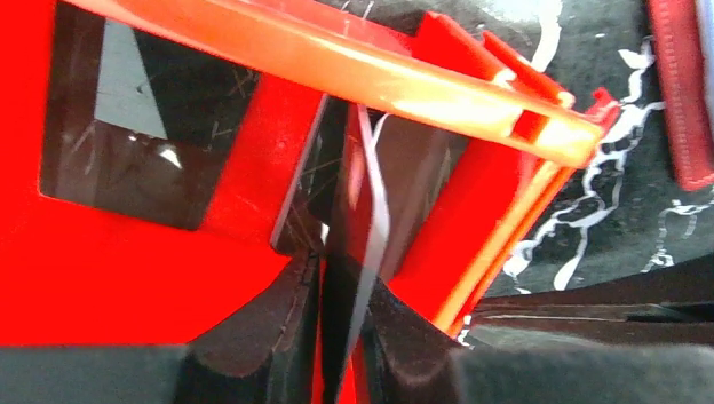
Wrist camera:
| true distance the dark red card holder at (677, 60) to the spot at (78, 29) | 20 centimeters |
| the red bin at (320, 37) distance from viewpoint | 8 centimeters |
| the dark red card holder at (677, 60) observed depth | 18 centimeters |
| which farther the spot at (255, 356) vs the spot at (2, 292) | the spot at (2, 292) |
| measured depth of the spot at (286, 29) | 8 centimeters |
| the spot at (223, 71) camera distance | 16 centimeters |
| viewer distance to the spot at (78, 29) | 15 centimeters |
